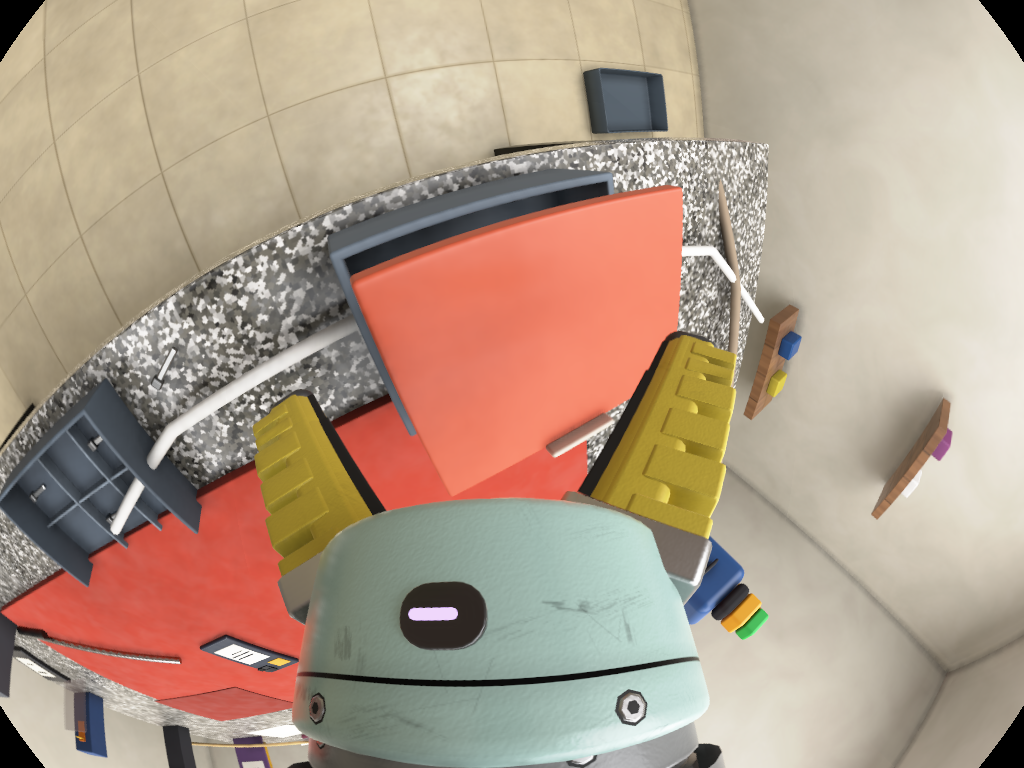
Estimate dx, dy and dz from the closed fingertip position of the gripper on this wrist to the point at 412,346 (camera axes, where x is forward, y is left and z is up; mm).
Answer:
(17, 30, 19)

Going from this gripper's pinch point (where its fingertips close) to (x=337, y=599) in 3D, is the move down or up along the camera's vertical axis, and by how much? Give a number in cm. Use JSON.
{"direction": "down", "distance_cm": 2.4}

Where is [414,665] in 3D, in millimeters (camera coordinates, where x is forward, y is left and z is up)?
(28, 10, -28)

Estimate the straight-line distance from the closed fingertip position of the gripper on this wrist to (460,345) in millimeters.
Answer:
36

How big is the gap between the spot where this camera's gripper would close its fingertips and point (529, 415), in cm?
7.1

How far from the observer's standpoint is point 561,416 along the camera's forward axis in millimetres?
199

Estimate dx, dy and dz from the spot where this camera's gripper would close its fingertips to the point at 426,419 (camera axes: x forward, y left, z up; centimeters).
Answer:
(3.8, 2.9, -1.1)

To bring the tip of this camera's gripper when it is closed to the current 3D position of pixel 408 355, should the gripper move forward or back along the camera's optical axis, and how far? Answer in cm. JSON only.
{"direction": "forward", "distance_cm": 1.8}

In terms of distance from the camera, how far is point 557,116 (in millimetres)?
884

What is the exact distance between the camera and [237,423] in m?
0.23

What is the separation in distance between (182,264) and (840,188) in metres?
1.99

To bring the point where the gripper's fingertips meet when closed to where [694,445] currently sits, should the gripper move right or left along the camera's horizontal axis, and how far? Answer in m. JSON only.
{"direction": "right", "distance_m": 0.046}

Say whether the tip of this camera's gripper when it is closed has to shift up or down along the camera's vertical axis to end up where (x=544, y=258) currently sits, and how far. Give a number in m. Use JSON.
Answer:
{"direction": "up", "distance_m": 0.056}

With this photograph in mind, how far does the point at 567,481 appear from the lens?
18.25 inches

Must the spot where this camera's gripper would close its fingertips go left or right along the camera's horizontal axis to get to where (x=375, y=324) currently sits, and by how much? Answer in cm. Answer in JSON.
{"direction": "left", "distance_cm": 4.1}

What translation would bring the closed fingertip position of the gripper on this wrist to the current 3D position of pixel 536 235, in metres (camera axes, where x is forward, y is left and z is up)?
(0.018, -0.018, 0.063)

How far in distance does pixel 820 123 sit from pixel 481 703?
154.7 cm

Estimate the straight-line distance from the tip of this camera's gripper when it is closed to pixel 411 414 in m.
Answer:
0.05

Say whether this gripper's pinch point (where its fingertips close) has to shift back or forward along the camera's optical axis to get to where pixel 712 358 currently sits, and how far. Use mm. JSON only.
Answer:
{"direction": "back", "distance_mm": 27}

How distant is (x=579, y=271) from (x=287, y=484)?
13.8 centimetres
